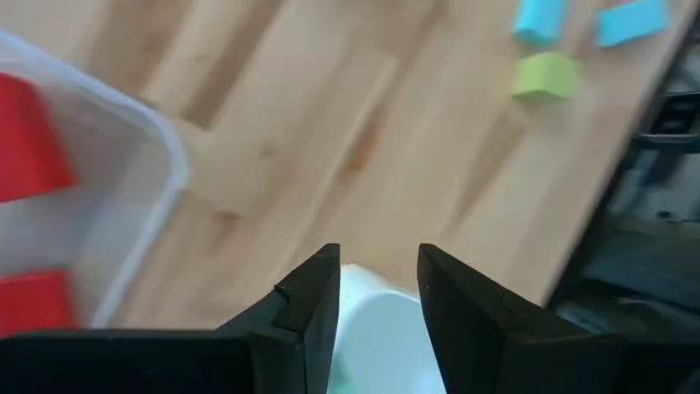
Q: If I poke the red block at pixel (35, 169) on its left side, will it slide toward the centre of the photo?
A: Yes.
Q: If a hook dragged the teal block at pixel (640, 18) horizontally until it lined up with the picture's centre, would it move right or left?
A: Left.
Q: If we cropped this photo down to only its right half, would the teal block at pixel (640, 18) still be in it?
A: Yes.
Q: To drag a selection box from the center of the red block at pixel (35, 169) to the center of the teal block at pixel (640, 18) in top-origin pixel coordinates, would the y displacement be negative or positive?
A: Negative.
